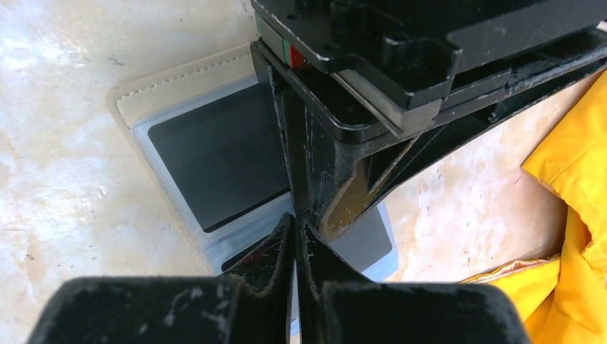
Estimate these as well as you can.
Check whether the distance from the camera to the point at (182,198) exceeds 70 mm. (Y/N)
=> Y
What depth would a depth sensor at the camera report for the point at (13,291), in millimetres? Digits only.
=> 120
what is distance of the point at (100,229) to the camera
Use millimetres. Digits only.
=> 126
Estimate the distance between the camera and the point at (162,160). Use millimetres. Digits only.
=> 120
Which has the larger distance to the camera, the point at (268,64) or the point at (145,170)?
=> point at (145,170)
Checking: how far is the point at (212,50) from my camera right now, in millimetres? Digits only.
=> 124
